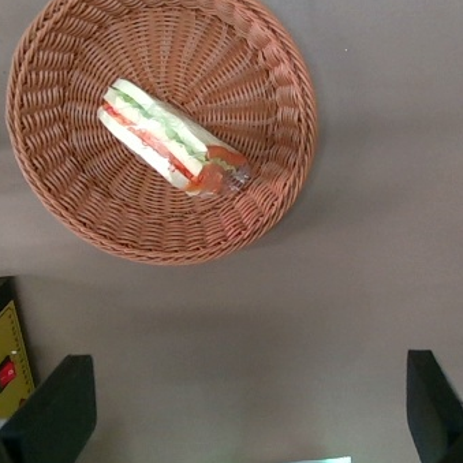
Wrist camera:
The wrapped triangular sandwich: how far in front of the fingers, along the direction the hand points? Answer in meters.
Estimated 0.309 meters.

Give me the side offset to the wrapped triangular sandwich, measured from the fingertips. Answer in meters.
My estimate is 0.086 meters to the left.

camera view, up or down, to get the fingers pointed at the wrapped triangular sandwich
It's up.

